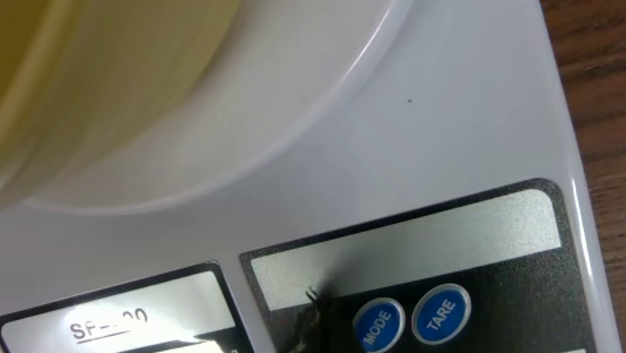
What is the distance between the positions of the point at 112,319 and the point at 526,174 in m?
0.10

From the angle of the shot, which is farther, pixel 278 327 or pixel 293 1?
pixel 278 327

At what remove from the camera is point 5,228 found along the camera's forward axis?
11.0 centimetres

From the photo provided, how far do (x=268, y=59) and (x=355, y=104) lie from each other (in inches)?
0.80

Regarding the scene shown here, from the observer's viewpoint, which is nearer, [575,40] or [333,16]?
[333,16]

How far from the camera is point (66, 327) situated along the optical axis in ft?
0.37

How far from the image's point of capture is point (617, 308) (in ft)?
0.33

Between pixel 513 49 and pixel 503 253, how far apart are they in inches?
1.60

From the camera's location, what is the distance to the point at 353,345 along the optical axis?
73 millimetres

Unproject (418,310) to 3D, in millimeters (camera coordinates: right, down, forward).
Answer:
(23, 29, 92)

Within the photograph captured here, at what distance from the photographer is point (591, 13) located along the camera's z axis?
0.10m

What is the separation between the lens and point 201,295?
0.334 ft

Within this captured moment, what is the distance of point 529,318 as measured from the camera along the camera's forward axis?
0.09 meters

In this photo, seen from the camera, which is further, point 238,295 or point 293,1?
point 238,295

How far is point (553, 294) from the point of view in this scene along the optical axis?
86mm

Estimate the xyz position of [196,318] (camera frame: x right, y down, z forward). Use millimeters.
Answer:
(-28, 34, 104)

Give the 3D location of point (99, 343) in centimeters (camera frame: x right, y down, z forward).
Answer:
(-5.5, 4.3, 11.1)

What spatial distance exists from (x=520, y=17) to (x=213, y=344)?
3.87 inches

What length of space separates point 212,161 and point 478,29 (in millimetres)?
57

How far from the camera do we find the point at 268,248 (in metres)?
0.10
